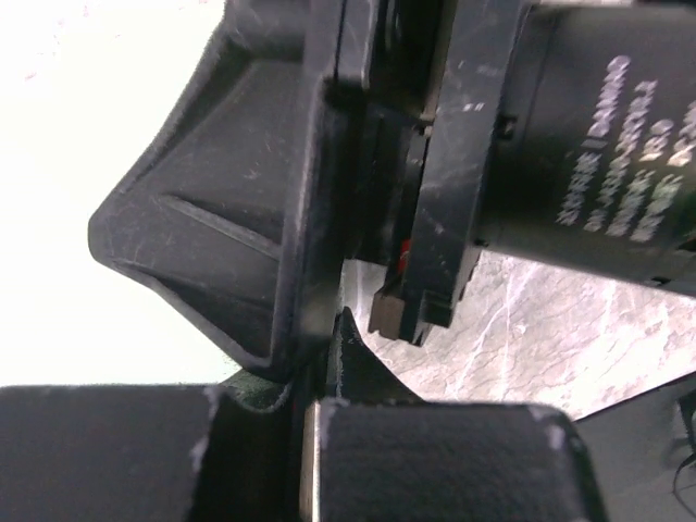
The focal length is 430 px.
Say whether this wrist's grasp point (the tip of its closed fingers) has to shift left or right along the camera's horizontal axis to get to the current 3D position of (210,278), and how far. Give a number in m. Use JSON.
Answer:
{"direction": "left", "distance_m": 0.026}

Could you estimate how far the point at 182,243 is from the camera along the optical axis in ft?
0.331

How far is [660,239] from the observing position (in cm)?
7.7

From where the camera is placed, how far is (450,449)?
3.1cm

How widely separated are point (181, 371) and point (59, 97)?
0.413 ft

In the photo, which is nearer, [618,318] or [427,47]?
[427,47]

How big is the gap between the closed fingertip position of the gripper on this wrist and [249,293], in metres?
0.058

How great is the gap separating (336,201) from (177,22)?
0.400 ft

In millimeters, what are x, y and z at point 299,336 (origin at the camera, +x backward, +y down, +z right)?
(-82, 14, -9)

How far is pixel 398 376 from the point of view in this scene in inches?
8.52

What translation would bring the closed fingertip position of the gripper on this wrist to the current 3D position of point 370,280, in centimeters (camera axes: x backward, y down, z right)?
(-4.6, -1.0, 1.7)

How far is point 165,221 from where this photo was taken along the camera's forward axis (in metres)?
0.102

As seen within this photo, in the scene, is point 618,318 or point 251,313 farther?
point 618,318

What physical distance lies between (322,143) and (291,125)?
1.9 centimetres

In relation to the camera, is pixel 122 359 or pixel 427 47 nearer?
pixel 427 47

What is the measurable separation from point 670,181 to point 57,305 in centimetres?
21.8

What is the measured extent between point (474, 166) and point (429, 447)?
55mm

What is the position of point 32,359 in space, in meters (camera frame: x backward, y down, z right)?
(-0.194, 0.044, -0.145)

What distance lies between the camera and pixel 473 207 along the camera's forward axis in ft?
0.248

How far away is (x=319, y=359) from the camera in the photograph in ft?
0.314

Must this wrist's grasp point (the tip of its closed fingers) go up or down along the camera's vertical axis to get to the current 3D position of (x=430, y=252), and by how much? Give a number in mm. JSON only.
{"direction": "up", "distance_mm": 20}

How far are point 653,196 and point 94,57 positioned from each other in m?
0.178

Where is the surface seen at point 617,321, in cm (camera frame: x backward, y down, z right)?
(-21.7, 3.0, 13.9)

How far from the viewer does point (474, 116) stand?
72mm

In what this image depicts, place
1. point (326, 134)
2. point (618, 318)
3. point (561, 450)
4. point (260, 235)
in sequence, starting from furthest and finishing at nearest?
point (618, 318)
point (260, 235)
point (326, 134)
point (561, 450)

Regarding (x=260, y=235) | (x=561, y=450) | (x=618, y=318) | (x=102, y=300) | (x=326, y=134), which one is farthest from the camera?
(x=618, y=318)

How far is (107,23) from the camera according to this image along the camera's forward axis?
15.0 centimetres
